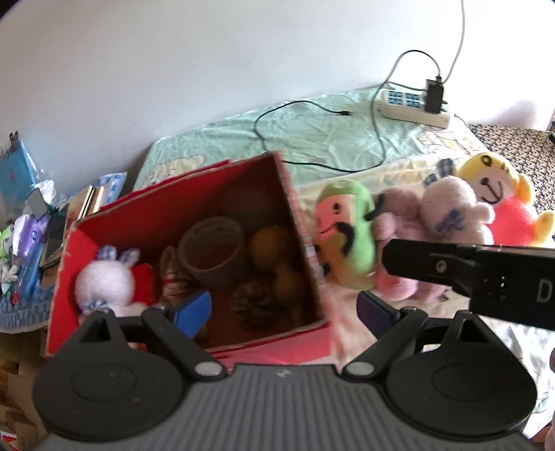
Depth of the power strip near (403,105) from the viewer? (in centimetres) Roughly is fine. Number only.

46

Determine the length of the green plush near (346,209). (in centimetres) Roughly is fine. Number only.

12

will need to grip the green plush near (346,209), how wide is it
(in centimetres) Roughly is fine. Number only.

6

